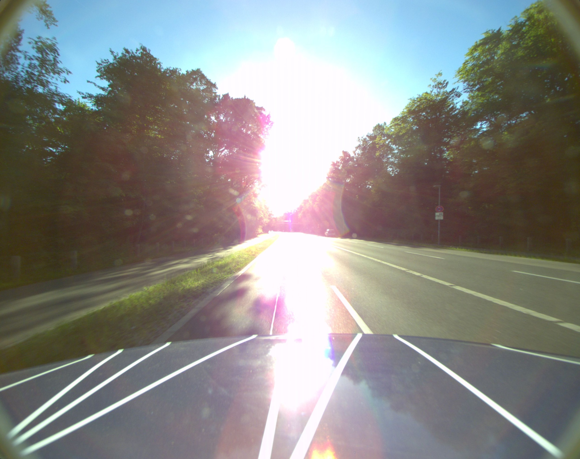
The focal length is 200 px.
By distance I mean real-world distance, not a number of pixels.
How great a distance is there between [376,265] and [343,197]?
126ft

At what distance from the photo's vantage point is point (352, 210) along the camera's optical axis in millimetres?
47727

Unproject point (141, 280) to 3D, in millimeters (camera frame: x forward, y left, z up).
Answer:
(7217, 5307, -1706)

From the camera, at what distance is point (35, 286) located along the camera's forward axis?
6.24 m

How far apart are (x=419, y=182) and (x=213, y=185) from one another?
86.9 feet

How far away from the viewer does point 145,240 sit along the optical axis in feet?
52.3

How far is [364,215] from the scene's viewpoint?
136ft

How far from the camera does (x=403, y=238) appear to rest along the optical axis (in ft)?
86.4

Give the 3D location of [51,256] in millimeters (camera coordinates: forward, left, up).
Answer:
(8066, 9498, -998)

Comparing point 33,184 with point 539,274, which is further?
point 33,184

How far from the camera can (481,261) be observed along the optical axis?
937cm

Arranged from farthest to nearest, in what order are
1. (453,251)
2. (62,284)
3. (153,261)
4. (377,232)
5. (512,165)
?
(377,232) > (512,165) > (453,251) > (153,261) > (62,284)

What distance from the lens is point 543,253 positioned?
11.8 meters

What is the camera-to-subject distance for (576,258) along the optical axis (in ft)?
33.3

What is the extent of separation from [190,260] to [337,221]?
55.9 metres

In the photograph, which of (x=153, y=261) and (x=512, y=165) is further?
(x=512, y=165)

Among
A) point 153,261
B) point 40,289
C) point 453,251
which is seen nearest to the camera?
point 40,289

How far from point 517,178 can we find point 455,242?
306 inches

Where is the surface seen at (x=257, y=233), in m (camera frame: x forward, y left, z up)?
(56.26, 9.28, -0.39)

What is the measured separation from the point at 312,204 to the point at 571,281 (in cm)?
7218

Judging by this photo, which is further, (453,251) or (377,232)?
(377,232)

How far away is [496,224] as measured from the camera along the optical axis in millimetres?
15288

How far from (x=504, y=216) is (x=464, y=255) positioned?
667cm
